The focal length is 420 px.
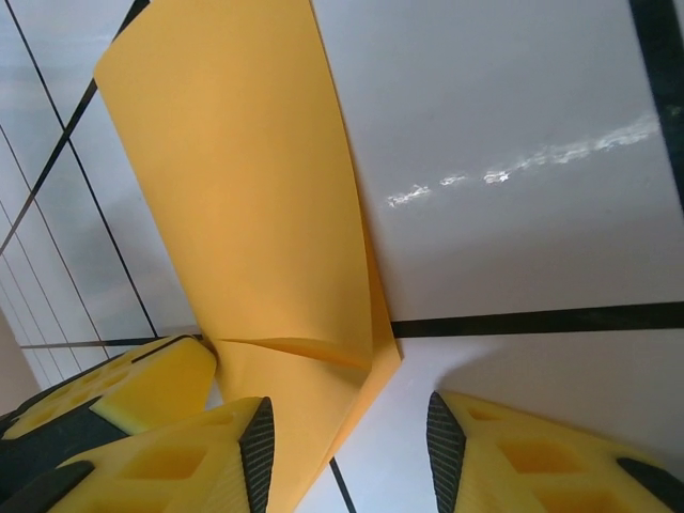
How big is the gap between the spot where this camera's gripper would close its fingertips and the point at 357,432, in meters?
0.027

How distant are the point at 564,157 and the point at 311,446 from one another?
10.9cm

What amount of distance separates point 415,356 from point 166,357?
0.093 m

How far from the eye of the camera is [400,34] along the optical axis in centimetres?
7.0

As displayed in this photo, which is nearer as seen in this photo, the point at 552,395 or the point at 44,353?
the point at 552,395

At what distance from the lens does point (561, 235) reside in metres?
0.064

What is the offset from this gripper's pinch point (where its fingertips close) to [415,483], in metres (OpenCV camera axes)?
(0.017, 0.023, 0.015)

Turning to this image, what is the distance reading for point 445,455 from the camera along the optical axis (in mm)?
80

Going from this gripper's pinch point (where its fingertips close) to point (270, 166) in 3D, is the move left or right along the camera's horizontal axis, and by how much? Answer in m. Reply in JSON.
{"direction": "left", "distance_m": 0.019}

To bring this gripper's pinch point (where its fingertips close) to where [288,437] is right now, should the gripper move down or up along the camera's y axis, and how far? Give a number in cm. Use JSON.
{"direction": "down", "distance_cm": 2.4}

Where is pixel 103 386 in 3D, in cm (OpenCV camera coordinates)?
(-8.1, 4.2, 14.2)

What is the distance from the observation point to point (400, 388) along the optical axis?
0.099 m

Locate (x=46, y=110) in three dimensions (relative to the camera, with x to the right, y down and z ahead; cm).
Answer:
(-13.4, -6.8, 19.0)

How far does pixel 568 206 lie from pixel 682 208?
0.044 ft

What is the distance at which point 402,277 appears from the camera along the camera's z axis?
8.7 centimetres

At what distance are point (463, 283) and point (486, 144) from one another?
25 millimetres

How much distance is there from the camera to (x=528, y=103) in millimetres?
61

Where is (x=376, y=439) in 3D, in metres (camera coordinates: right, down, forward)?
(0.009, 0.048, 0.112)

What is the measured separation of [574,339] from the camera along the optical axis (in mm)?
68

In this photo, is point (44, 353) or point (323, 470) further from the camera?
point (44, 353)

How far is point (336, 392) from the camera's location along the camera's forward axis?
111mm

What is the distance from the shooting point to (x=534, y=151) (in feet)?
0.205

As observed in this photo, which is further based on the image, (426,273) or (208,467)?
(426,273)

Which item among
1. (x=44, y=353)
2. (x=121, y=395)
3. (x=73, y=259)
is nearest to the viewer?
(x=121, y=395)

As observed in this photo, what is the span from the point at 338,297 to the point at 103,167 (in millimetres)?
126

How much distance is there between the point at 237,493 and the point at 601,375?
62 millimetres

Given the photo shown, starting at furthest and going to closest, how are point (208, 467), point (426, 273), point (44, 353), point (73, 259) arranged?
point (44, 353), point (73, 259), point (426, 273), point (208, 467)
